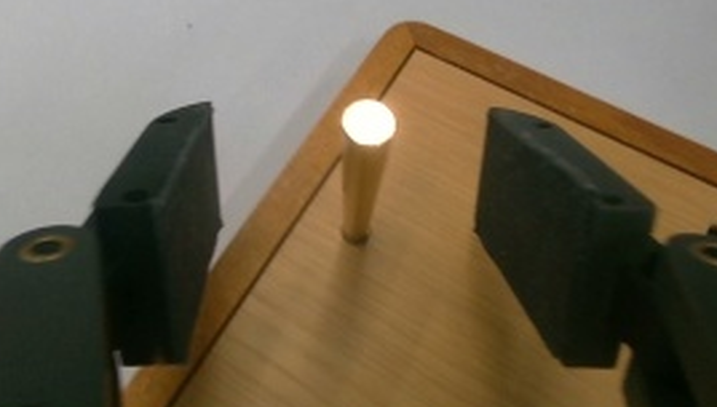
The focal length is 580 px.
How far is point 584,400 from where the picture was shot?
10.9 cm

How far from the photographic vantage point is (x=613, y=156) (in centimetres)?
13.5

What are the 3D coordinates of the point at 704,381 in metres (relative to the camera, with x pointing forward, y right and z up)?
(0.059, 0.033, -0.017)

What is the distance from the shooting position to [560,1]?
0.623 ft

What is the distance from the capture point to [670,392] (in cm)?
7.0

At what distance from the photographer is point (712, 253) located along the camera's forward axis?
7.3 cm

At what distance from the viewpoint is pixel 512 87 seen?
0.142 metres

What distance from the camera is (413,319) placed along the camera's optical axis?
0.112 metres

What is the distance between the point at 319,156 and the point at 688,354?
0.264 feet

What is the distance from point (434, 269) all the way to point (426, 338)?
0.014 metres

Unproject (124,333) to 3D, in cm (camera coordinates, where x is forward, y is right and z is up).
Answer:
(7.8, -3.2, -1.8)

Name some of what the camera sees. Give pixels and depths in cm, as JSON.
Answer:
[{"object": "small upright brass peg", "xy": [362, 172], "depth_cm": 9.8}]

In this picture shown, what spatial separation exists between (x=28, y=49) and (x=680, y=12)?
20.4 centimetres

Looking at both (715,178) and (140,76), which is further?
(140,76)

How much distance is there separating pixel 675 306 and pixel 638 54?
0.139 m

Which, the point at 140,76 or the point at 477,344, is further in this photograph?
the point at 140,76

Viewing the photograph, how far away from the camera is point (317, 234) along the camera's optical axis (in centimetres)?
11.8
